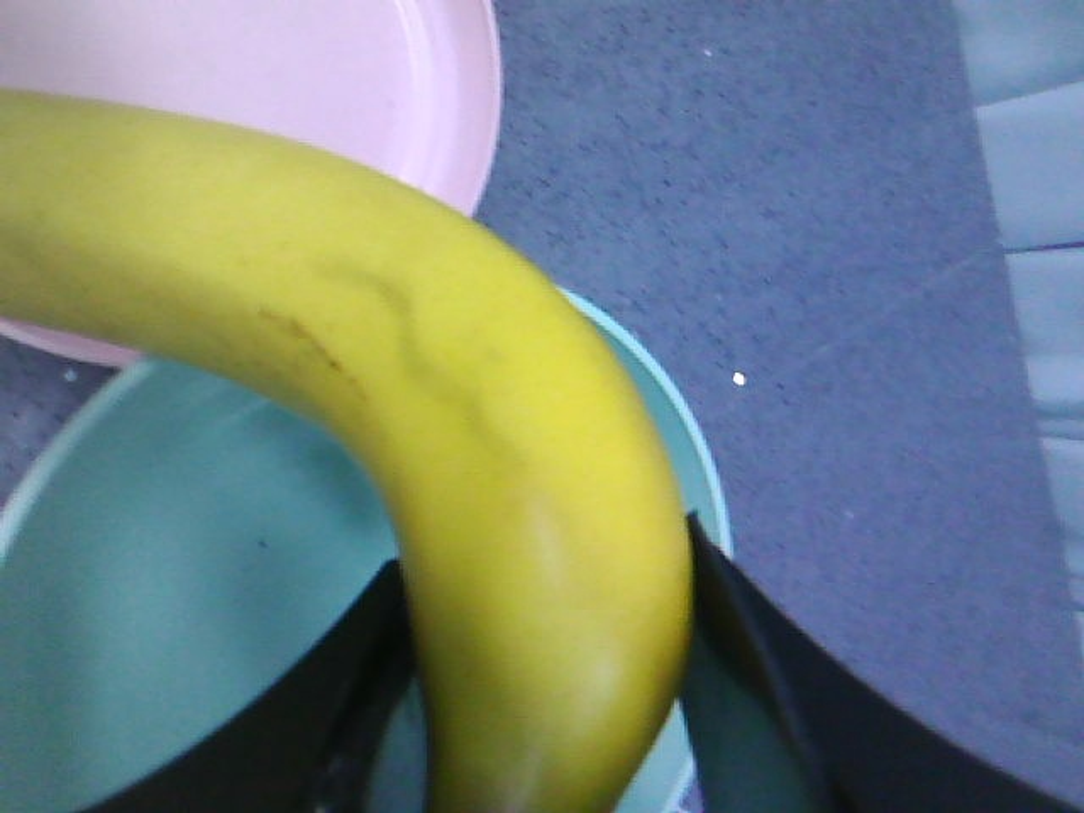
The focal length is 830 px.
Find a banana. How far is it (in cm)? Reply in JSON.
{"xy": [246, 254], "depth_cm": 9.5}
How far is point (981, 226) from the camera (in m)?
0.509
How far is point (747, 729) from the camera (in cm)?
8.0
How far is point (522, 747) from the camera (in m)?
0.085
